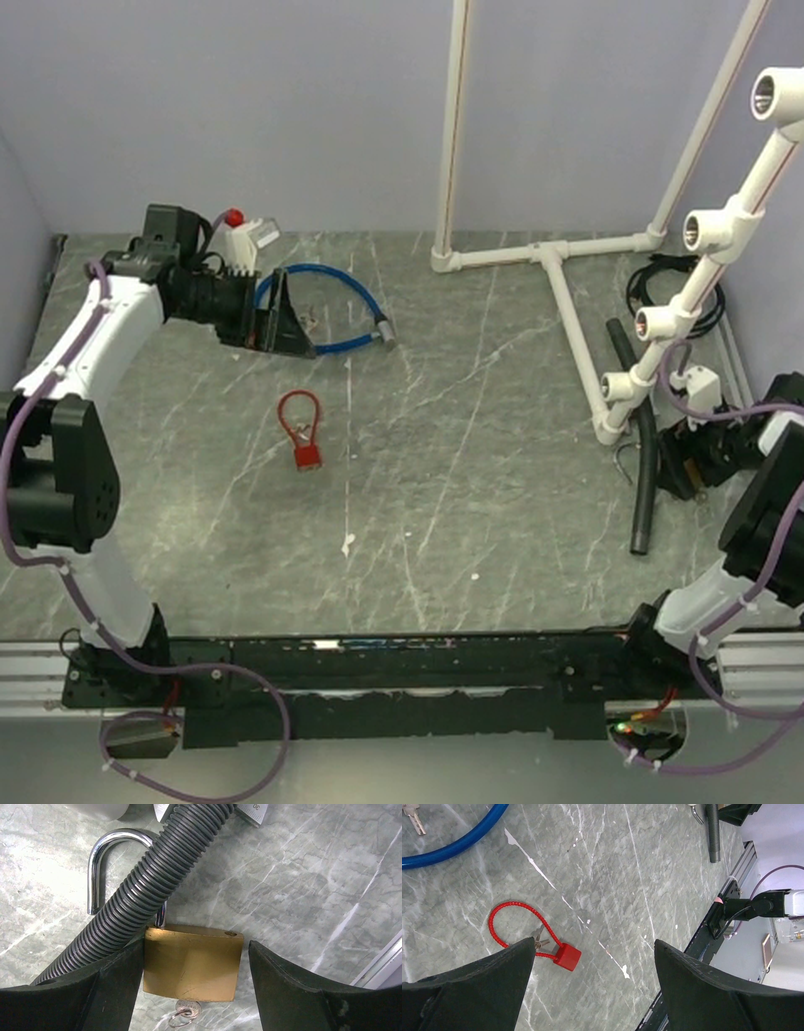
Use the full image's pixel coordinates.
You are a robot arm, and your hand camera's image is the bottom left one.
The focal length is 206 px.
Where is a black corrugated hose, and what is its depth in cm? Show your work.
Position in the image: (152, 884)
Edges: (122, 882), (157, 910)
Size in pixels = √((157 - 122)² + (910 - 882)²) = 45 px
Actual size ≈ 2.4 cm
Distance = focal length × actual size / size in pixels = 206 × 2.4 / 45 = 11.0 cm
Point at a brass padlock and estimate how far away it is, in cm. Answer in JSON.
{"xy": [192, 962], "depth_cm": 13.6}
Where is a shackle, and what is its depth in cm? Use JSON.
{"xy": [94, 861], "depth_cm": 13.5}
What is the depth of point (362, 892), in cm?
14.1
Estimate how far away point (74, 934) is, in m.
0.15
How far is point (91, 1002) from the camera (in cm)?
7.5
